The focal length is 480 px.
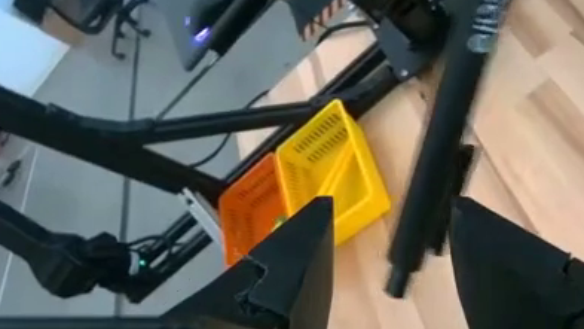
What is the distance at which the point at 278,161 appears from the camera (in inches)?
24.35

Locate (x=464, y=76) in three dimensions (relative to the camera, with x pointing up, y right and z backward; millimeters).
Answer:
(18, 36, -96)

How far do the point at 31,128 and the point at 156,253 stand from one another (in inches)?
13.41

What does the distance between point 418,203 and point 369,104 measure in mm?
509

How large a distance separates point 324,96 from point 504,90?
0.765 feet

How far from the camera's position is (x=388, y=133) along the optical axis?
22.68 inches

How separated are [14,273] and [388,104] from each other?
3.980 m

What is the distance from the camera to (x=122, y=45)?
14.058 feet

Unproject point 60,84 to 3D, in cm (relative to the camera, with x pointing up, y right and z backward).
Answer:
(83.4, -234.7, -518.8)

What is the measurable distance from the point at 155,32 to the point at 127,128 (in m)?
3.485

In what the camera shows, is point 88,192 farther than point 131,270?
Yes

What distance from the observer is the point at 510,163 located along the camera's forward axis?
0.445m

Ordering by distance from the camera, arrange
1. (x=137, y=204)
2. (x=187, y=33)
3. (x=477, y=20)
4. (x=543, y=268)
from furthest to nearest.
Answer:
(x=137, y=204), (x=187, y=33), (x=477, y=20), (x=543, y=268)

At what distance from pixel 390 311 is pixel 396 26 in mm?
317

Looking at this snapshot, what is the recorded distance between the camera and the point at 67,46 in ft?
17.508

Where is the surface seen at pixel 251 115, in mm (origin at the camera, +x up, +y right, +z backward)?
(60, -46, -593)

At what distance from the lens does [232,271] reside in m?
0.072

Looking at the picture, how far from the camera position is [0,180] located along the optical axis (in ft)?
17.077

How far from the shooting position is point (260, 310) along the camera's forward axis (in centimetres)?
6.1

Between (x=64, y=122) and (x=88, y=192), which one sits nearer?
(x=64, y=122)

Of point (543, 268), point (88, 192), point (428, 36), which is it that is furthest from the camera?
point (88, 192)

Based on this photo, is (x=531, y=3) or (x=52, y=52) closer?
(x=531, y=3)

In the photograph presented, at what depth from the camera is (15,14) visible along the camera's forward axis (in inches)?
196.04
